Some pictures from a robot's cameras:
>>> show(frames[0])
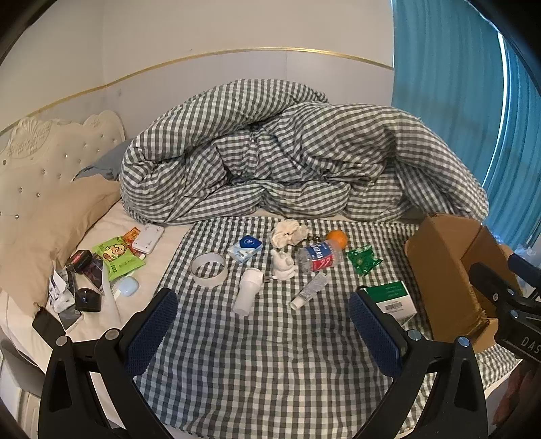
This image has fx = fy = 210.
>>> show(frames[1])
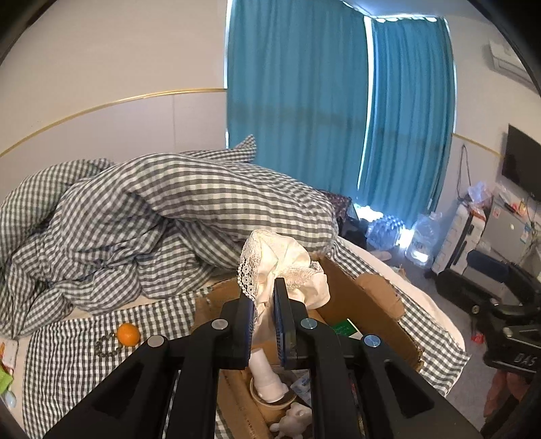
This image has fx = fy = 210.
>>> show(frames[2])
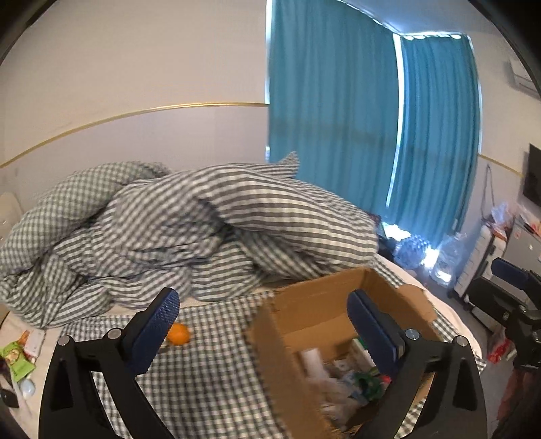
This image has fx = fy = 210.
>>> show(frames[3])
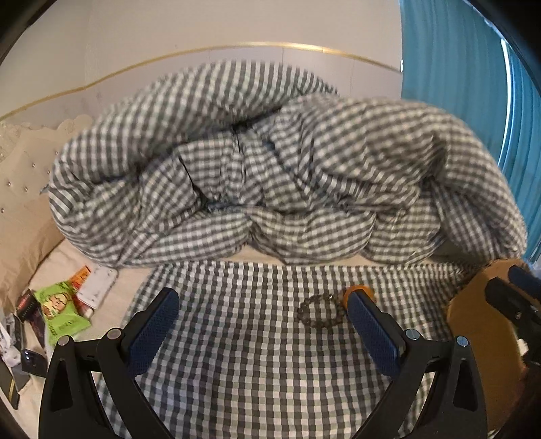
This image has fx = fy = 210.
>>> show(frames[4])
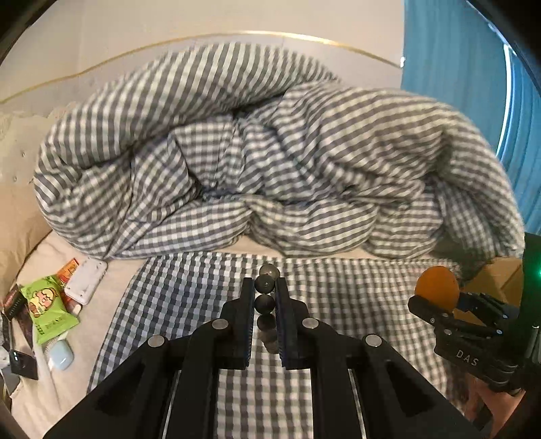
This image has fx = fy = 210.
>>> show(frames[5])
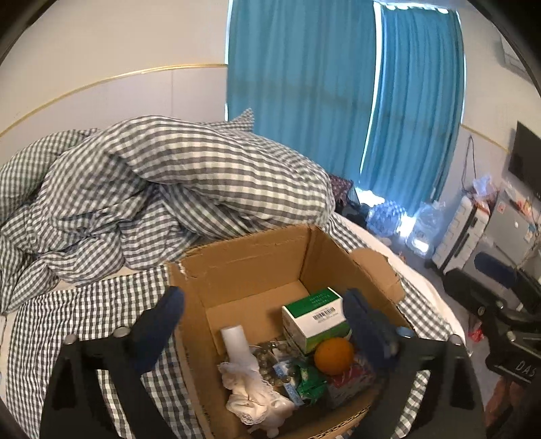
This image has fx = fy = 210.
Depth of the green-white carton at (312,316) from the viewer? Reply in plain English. 277 millimeters.
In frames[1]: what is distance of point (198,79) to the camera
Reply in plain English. It's roughly 961 millimeters from the lens.
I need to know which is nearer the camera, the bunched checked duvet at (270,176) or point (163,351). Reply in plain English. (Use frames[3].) The nearer one is point (163,351).
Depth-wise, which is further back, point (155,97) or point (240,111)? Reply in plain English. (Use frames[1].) Point (240,111) sits farther back.
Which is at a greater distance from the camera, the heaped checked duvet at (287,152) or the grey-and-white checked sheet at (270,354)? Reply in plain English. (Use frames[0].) The heaped checked duvet is the farther one.
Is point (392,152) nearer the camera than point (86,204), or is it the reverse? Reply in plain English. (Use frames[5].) Going with point (86,204).
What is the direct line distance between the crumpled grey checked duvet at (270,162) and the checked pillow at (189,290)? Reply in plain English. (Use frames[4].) About 253 millimeters, straight-line.
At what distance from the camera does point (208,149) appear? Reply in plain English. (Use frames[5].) 304 millimeters, roughly.
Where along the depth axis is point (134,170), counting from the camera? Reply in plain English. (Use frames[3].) Approximately 314 millimeters.
